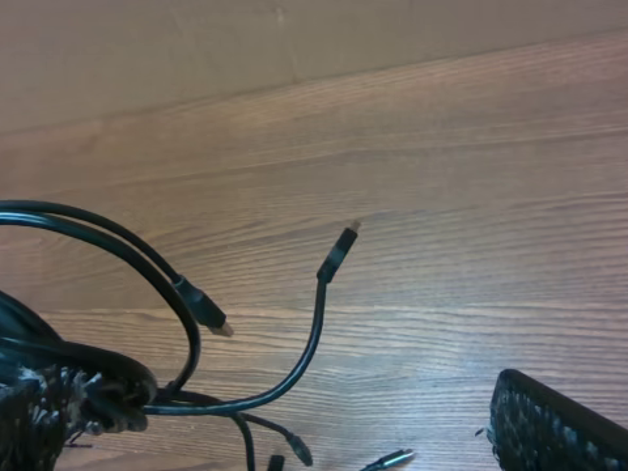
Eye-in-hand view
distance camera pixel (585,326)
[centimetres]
41.1 cm
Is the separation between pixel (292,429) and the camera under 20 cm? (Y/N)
N
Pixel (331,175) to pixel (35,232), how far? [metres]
0.478 m
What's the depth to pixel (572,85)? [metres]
0.549 m
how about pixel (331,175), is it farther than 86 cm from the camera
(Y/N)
N
